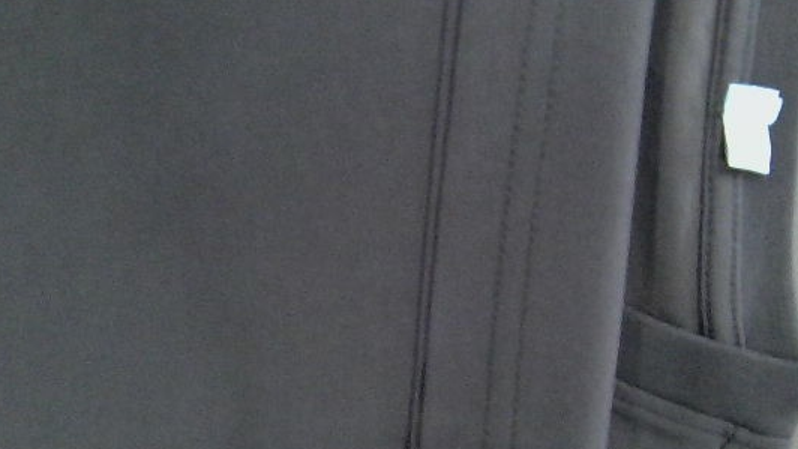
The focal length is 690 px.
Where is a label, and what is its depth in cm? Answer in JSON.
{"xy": [749, 128], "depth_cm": 15.8}
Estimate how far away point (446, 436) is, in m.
0.158
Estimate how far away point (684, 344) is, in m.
0.162
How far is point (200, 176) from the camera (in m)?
0.149
